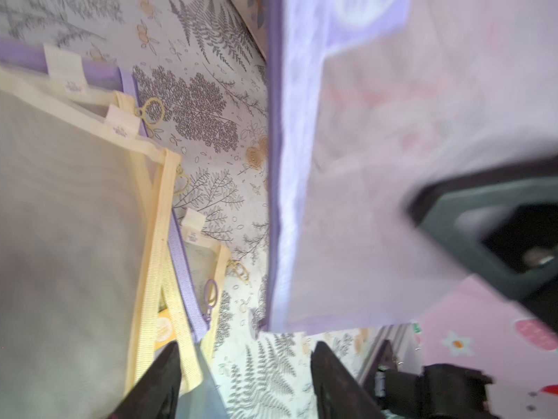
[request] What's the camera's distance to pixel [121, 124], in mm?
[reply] Depth: 182 mm.
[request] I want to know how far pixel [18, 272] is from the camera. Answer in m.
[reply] Roughly 0.117 m.
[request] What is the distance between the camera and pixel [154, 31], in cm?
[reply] 23.3 cm.
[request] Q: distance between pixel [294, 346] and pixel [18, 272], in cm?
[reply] approx 27.2 cm
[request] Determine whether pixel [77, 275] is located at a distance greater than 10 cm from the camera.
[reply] yes
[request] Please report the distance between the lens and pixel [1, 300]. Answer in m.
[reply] About 0.110 m.
